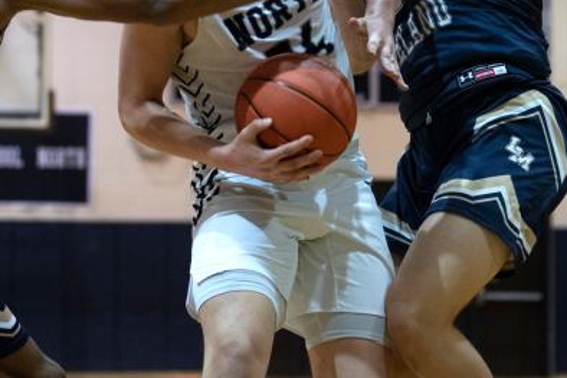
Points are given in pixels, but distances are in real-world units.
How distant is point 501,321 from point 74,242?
4341 mm

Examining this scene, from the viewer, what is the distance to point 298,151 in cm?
359

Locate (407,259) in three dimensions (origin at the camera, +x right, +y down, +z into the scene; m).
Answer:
(0.29, 0.17, 3.88)

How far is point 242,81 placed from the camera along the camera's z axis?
3.98m

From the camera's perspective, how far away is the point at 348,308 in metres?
3.88

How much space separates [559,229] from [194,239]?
1292 centimetres

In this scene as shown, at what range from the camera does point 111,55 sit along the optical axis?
51.8 feet

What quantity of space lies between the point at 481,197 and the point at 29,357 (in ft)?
3.63

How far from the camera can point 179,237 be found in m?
15.8

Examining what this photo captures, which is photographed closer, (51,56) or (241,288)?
(241,288)

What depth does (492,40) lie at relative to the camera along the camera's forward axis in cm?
411

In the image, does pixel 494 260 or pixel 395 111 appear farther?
pixel 395 111

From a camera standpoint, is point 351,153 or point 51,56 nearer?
point 351,153

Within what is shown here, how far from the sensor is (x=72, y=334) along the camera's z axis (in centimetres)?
1564

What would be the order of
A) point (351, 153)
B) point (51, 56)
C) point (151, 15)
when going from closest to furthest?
point (151, 15) < point (351, 153) < point (51, 56)

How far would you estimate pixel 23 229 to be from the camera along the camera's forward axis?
15.5 meters

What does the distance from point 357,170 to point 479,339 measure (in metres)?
12.5

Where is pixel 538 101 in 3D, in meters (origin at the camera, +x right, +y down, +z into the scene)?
(0.63, -0.22, 4.08)

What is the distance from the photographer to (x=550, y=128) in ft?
13.3

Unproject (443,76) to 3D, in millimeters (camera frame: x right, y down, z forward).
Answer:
(403, -282, 4130)

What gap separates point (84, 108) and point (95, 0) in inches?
486

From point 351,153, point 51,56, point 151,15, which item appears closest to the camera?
point 151,15

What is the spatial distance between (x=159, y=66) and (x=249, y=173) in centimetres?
39
